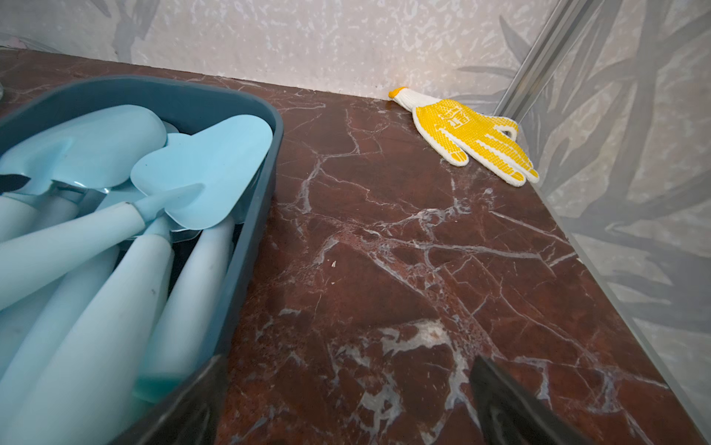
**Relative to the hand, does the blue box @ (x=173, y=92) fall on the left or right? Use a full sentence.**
Relative to the end effector, the blue box @ (x=173, y=92) falls on the left.

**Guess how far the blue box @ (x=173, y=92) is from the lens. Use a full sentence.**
The estimated depth of the blue box @ (x=173, y=92) from the camera is 8.5 inches.

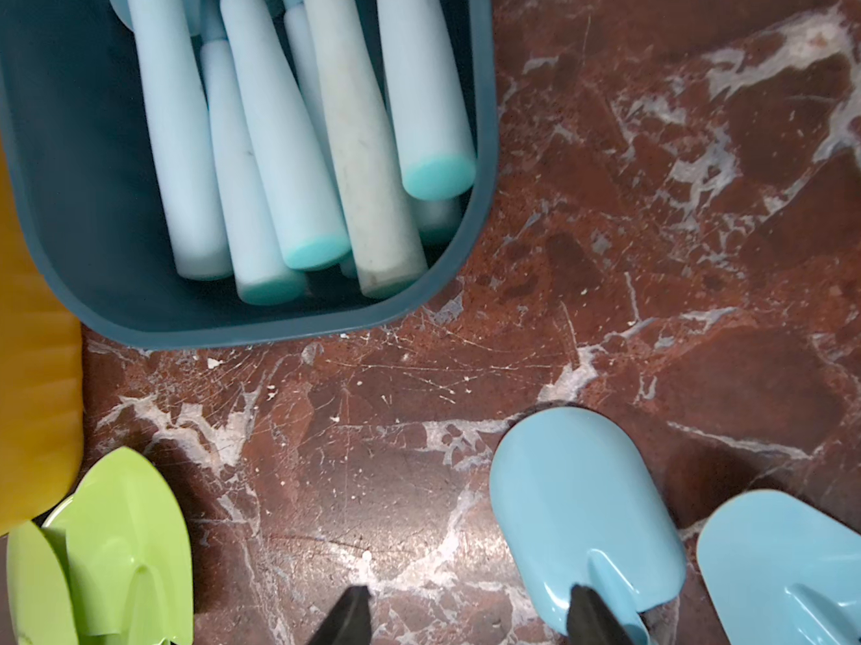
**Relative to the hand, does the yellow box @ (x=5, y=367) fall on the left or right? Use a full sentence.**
Relative to the end effector, the yellow box @ (x=5, y=367) falls on the left.

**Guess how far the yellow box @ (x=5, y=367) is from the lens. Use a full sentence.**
The estimated depth of the yellow box @ (x=5, y=367) from the camera is 7.5 inches.

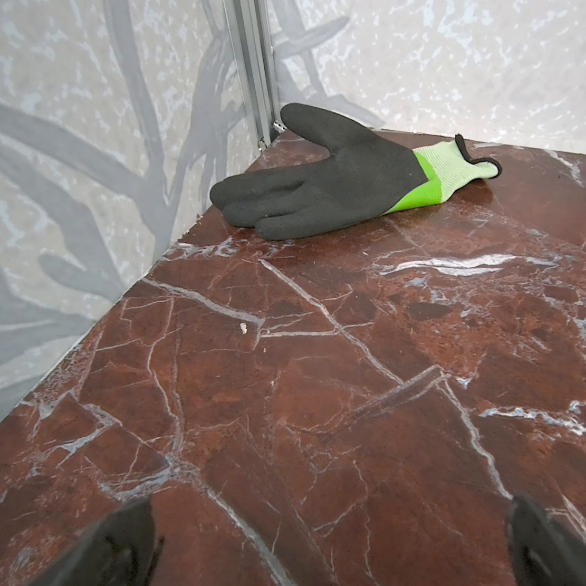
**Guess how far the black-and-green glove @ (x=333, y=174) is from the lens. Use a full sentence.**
The estimated depth of the black-and-green glove @ (x=333, y=174) from the camera is 12.0 inches.

